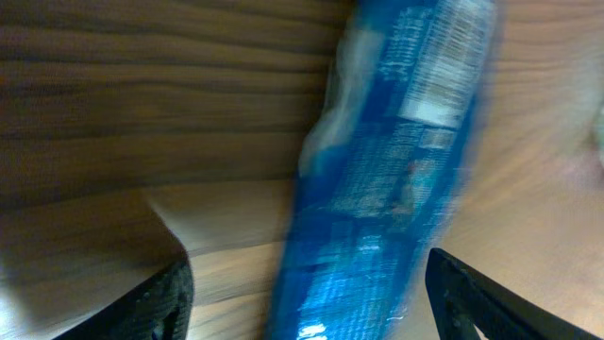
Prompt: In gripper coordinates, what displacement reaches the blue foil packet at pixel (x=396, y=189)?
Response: Right 0.034 m, up 0.020 m, forward 0.022 m.

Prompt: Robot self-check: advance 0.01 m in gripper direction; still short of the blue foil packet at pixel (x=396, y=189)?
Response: Yes.

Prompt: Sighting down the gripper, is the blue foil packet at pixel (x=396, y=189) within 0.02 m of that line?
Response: No.

